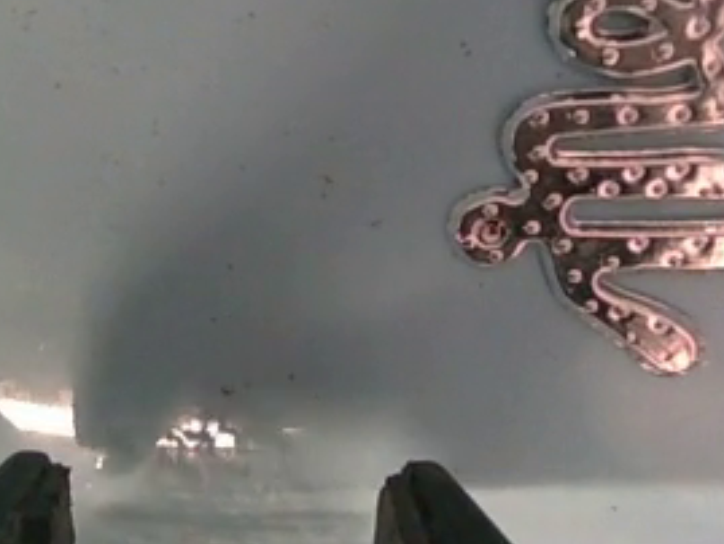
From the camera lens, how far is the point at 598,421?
0.11 metres

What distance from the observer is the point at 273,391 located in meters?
0.11

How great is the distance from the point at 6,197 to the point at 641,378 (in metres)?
0.06

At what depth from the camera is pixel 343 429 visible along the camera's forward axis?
0.11m

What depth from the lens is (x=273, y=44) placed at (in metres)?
0.09

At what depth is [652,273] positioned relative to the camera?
0.10 m

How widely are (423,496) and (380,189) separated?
0.089 feet

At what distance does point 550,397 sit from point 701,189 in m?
0.02

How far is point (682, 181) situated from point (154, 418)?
0.180 feet

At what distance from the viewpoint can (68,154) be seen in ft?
0.31

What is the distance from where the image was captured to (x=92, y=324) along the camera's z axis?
0.10 m

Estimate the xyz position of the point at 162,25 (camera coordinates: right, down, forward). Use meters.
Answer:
(-0.018, -0.022, 0.091)

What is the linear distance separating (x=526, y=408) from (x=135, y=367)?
38 mm

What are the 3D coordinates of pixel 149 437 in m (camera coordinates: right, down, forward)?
(-0.022, 0.017, 0.108)

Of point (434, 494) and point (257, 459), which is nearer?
point (434, 494)

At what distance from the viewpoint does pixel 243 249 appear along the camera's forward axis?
0.327 feet

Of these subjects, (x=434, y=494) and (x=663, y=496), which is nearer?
(x=434, y=494)

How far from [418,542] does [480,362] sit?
0.03m

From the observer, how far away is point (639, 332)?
10.3 centimetres

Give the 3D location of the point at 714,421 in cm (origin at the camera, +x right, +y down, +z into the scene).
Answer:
(3.3, 1.4, 10.7)
